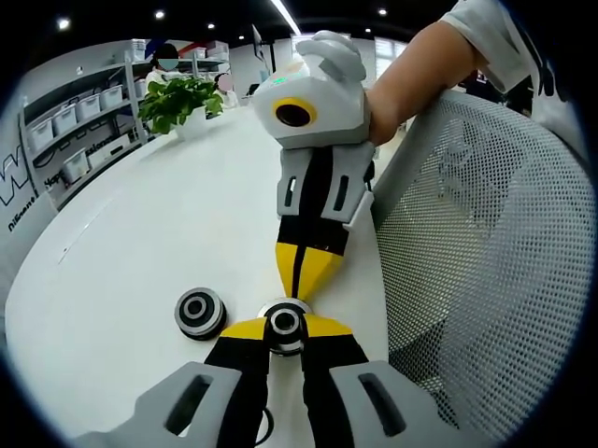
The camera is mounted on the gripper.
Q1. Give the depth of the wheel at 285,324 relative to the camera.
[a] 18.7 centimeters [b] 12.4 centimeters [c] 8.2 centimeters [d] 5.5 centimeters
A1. [b] 12.4 centimeters

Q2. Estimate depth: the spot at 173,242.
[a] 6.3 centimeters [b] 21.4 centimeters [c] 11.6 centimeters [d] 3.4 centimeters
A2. [b] 21.4 centimeters

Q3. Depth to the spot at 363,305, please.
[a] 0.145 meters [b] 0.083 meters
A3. [a] 0.145 meters

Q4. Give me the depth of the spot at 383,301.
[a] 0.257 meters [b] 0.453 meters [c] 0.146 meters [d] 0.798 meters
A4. [c] 0.146 meters

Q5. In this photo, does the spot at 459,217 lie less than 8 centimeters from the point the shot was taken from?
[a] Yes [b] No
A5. [b] No

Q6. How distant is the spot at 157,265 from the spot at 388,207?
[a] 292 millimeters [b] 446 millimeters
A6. [a] 292 millimeters

